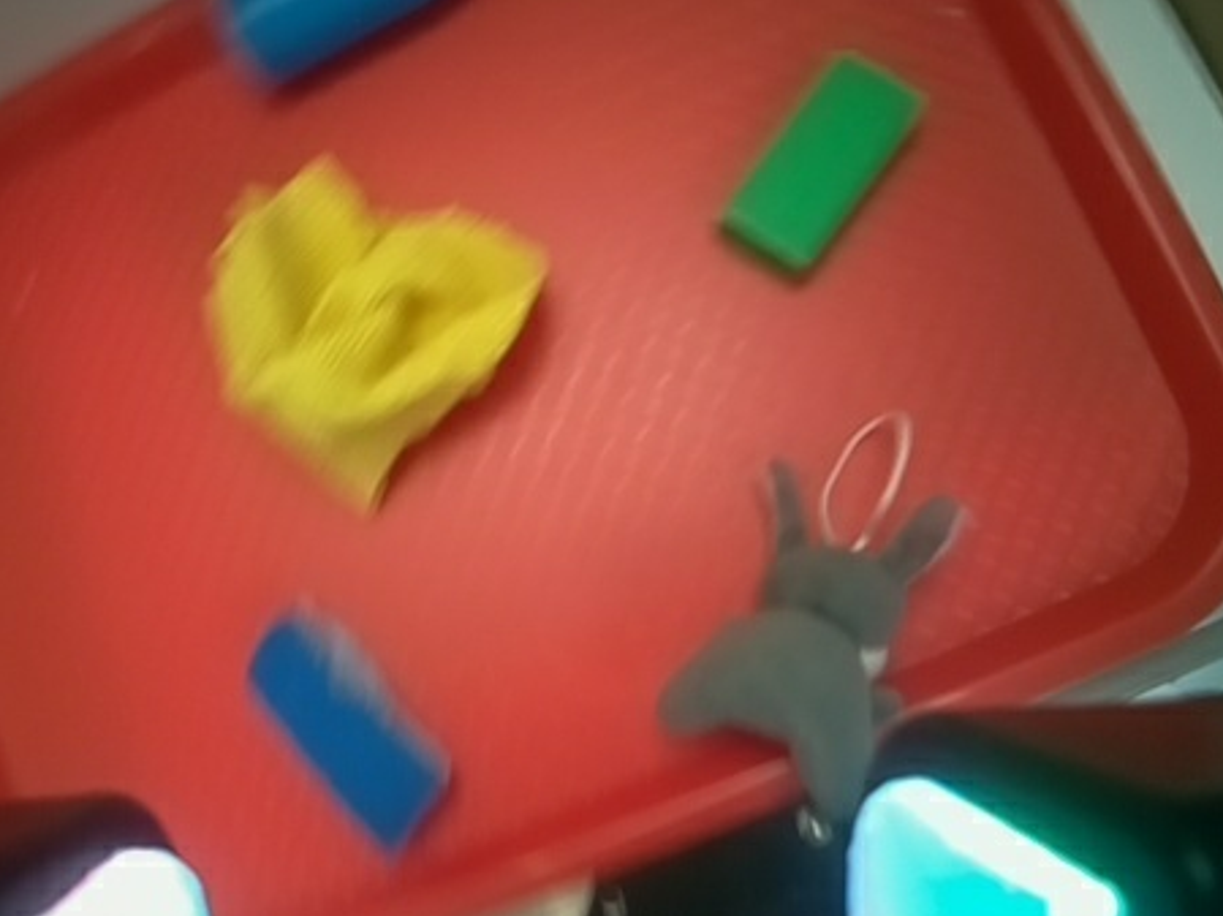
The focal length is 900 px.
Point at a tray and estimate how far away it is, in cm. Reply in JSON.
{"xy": [88, 539], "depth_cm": 29.9}
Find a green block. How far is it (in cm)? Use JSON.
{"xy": [857, 112], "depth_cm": 25.4}
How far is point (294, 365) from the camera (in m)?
0.23
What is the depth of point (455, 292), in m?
0.25
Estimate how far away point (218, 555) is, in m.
0.29
